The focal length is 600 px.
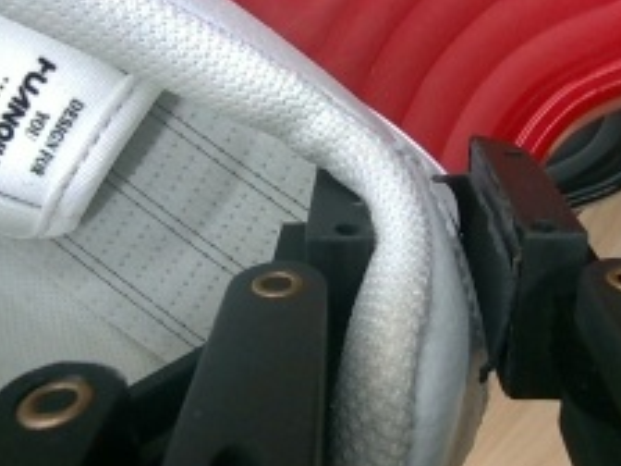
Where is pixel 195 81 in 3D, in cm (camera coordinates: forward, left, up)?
(9.4, 1.7, 2.3)

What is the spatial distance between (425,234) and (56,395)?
5.1cm

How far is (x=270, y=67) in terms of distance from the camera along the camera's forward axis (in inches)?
3.66

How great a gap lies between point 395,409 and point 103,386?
0.034m

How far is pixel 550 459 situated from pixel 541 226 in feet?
1.522

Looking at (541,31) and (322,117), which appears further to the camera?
(541,31)

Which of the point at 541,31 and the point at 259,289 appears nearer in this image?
the point at 259,289

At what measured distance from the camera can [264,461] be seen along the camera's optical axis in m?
0.054

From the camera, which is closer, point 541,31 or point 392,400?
point 392,400

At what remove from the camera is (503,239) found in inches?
3.40

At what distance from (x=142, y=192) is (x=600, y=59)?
0.169 m

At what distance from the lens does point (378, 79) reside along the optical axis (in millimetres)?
229

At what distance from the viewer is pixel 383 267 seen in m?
0.086

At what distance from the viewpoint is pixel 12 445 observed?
5.9 centimetres

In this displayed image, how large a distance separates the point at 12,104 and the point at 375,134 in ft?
0.362

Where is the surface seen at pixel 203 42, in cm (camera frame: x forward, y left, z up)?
(9.2, 1.6, 2.9)

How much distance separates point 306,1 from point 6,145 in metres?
0.120

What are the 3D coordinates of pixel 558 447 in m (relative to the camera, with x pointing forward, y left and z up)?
(0.475, -0.200, -0.174)

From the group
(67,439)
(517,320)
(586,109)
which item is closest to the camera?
(67,439)

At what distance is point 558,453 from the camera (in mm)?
474

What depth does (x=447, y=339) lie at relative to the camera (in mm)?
83

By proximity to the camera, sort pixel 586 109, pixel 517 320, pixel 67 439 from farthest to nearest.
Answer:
1. pixel 586 109
2. pixel 517 320
3. pixel 67 439

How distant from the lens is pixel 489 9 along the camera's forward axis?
224 mm
